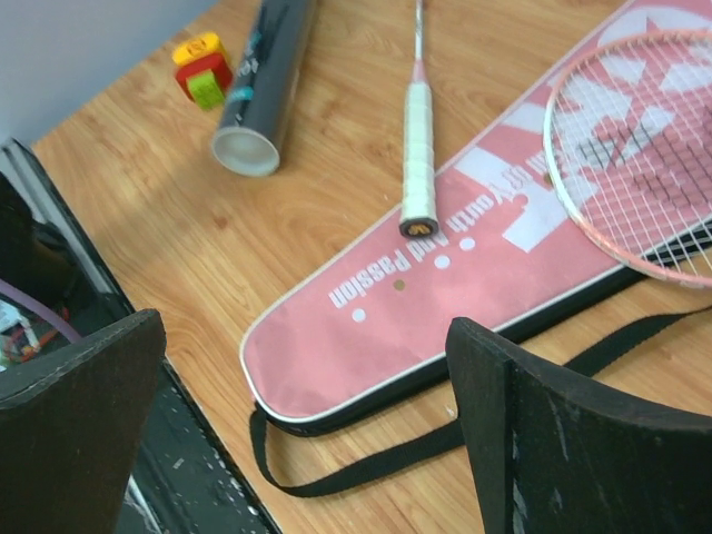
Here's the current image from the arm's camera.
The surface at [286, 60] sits 19 inches from the camera.
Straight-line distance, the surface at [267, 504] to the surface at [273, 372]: 4 inches.
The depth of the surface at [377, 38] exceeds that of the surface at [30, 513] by 18 inches.
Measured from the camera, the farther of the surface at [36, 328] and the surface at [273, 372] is the surface at [36, 328].
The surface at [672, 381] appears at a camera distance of 12 inches.
